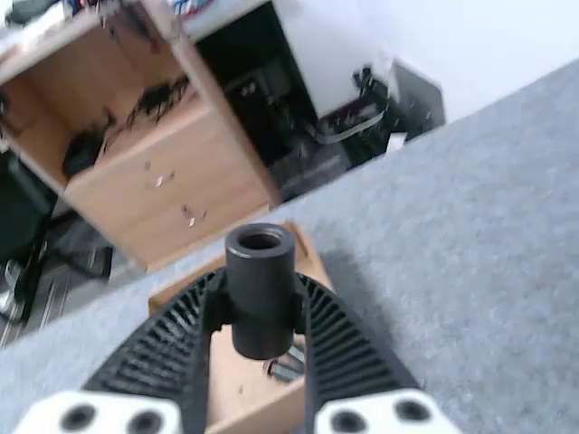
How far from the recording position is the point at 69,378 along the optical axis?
1.878 ft

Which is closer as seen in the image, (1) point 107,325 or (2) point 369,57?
(1) point 107,325

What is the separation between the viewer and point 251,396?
1.322ft

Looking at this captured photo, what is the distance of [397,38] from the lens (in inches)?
43.41

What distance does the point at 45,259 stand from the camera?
1971mm

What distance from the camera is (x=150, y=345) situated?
9.4 cm

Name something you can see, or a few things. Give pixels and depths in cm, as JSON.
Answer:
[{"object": "box", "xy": [309, 258], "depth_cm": 45.4}, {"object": "dark sleeve", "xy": [261, 254], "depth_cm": 11.2}]

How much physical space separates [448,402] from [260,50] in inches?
54.45

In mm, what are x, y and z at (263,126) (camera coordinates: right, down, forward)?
(-79, -339, 1614)

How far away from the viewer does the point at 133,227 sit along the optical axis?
1344 millimetres

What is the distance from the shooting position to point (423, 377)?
34.3 cm

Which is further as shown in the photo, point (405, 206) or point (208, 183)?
point (208, 183)

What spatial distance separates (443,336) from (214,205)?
1073 millimetres

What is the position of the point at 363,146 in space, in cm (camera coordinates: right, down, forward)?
(27.9, -23.0, 144.1)

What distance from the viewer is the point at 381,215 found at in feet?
1.504

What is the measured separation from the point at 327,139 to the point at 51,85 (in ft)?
3.128

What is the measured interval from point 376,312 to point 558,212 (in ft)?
0.605

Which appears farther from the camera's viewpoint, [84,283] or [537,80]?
[84,283]
